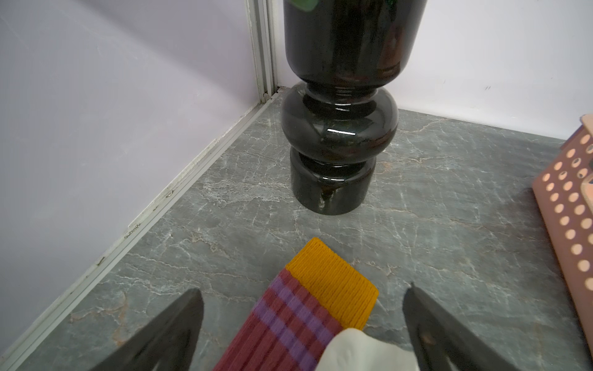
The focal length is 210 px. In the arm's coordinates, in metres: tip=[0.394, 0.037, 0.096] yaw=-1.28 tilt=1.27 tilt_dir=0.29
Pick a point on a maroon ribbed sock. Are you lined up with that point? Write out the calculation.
Maroon ribbed sock: pixel (289, 324)
Spot straight below the gripper: (297, 340)
Offset right in the picture ≈ -0.006 m
Offset up in the picture ≈ 0.010 m
Picture right, in the arm's axes = (cos(yaw), sin(yaw)) = (cos(-1.28), sin(-1.28)) = (0.287, -0.958)
Picture up, in the arm's axes = (-sin(yaw), cos(yaw)) = (0.958, 0.287)
Move = offset right × picture right + offset up × picture up = -0.006 × (0.287, -0.958) + 0.010 × (0.958, 0.287) = (0.008, 0.009) m
Target = tip + move = (0.394, 0.037) + (0.008, 0.009) = (0.402, 0.046) m
Distance to move = √(0.008² + 0.009²) = 0.012 m
Lined up (within 0.02 m)? 0.012 < 0.02, so yes
